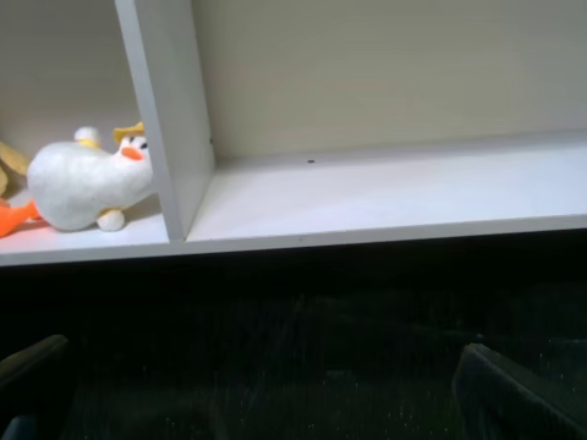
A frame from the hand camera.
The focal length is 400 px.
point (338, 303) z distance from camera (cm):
37.3
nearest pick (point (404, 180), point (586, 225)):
point (586, 225)
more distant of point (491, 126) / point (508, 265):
point (491, 126)
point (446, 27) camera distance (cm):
42.9
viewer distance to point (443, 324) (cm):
34.3
